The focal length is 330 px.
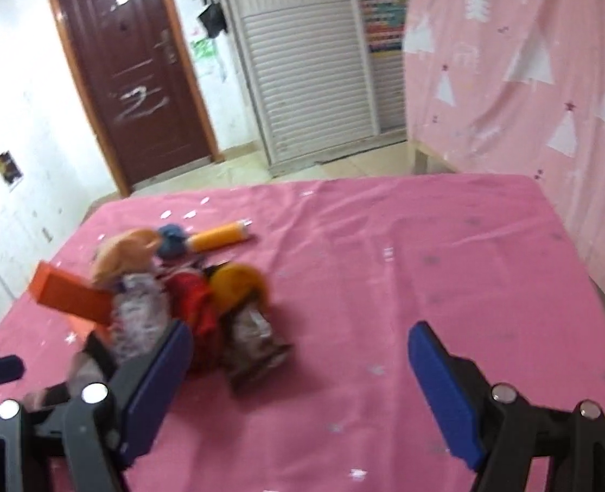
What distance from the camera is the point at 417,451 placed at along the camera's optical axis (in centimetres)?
13.5

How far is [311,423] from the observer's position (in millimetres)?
159

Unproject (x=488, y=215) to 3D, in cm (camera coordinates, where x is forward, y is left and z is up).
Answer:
(26.2, -16.4, 2.7)

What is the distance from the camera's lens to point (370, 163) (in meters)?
2.04

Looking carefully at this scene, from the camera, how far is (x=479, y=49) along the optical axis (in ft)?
3.19

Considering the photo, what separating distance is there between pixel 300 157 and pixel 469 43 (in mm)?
1313

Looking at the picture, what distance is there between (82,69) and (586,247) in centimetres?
309.0

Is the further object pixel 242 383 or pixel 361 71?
pixel 361 71

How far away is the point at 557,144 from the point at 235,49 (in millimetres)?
1662

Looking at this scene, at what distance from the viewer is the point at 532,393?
0.14 metres

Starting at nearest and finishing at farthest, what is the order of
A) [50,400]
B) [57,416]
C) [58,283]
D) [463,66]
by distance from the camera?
[57,416], [50,400], [58,283], [463,66]

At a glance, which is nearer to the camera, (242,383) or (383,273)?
(242,383)

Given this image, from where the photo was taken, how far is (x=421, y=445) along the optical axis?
137mm

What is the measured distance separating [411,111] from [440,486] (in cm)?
168.1

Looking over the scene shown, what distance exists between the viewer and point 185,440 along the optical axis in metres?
0.16

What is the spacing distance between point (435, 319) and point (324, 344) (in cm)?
7.2

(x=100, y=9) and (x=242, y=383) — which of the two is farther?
(x=100, y=9)

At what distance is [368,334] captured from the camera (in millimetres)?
199

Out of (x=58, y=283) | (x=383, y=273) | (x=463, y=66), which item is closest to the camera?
(x=58, y=283)

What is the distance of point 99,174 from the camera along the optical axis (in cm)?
237.3

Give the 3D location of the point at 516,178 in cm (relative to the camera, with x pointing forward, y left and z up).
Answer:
(29.5, -22.6, 7.1)

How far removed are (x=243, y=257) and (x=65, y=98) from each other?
2.67 m

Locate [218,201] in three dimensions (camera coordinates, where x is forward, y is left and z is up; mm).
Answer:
(375, 97, 52)
